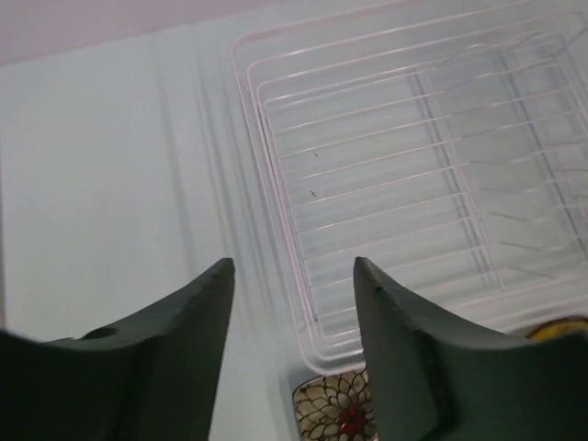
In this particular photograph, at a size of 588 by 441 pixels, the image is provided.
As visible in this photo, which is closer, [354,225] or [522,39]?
[354,225]

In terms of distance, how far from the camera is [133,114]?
448 millimetres

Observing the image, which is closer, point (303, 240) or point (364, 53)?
point (303, 240)

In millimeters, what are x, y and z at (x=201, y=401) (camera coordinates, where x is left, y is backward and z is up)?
(26, -100, -50)

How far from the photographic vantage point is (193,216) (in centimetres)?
41.6

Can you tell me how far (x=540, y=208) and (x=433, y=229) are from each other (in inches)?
4.93

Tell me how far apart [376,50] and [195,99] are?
0.773 ft

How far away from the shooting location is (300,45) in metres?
0.458

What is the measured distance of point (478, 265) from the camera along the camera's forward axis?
1.267 ft

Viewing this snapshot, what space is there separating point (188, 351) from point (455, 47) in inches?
19.58

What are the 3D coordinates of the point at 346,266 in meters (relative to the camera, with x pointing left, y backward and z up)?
(-0.058, -0.392, -0.051)

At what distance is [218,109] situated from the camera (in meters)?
0.443

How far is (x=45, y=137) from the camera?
44.8 centimetres

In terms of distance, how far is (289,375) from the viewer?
370 millimetres

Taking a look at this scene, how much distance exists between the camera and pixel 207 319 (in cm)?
10.6

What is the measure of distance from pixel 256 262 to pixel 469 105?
0.315 meters

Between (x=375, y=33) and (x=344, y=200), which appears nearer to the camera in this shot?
(x=344, y=200)
